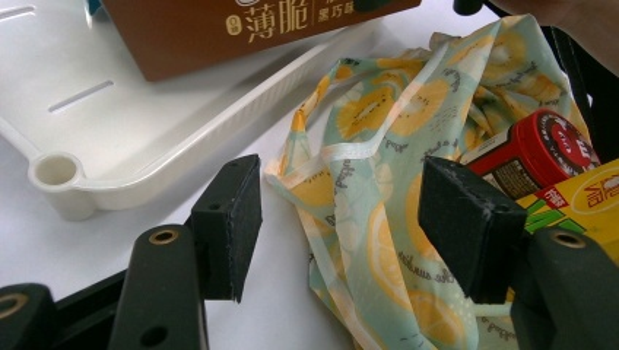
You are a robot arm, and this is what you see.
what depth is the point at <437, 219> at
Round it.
9 centimetres
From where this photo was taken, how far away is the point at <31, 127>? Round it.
15 centimetres
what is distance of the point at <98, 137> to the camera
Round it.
16 centimetres
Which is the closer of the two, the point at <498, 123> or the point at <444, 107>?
The point at <444, 107>
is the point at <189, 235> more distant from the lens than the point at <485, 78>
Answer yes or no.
No
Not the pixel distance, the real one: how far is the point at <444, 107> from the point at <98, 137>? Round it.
18 centimetres
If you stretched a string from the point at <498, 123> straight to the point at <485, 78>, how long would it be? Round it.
5 centimetres
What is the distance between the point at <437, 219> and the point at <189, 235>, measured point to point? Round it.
7 centimetres
